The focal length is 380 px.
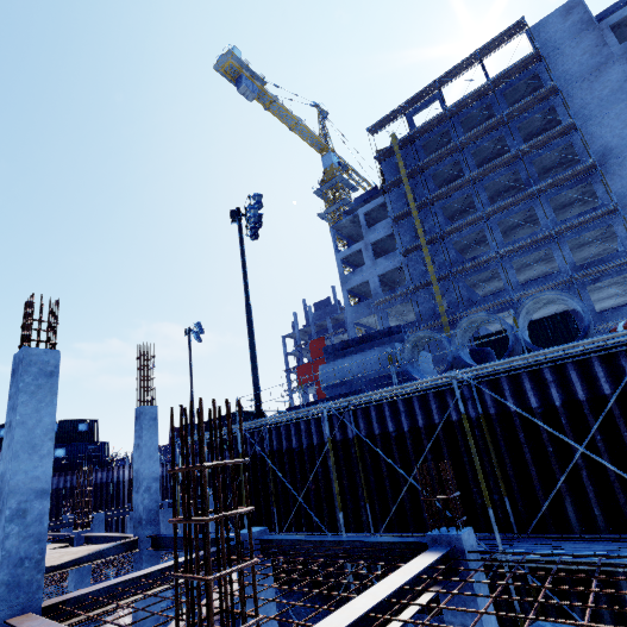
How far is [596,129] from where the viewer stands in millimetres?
32032

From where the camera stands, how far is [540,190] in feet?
108

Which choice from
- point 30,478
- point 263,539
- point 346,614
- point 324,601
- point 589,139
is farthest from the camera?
point 589,139

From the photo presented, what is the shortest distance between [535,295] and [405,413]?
16.2 feet

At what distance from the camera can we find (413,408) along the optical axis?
1178cm

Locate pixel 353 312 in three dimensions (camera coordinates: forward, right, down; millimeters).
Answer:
(42357, 4331, -34)

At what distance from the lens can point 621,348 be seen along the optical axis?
899cm

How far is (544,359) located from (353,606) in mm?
7982

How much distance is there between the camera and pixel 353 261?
4724 centimetres

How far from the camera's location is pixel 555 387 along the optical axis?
381 inches

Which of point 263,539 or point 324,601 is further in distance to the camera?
point 324,601

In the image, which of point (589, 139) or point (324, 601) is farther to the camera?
point (589, 139)

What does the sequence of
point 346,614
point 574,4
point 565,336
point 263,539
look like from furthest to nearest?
point 574,4, point 565,336, point 263,539, point 346,614

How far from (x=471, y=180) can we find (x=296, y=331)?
162 feet

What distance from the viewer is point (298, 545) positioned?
26.6 ft

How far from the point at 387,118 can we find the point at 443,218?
14078mm

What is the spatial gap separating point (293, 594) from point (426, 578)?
31.2ft

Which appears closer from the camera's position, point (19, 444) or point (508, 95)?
point (19, 444)

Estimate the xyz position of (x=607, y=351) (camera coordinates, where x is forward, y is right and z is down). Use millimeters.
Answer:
(9121, 6680, 896)

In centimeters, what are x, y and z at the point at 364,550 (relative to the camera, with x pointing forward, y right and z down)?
(741, 99, 467)

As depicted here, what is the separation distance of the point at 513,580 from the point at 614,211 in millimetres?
29824

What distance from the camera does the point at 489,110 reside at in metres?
39.6

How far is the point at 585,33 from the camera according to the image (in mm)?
34018
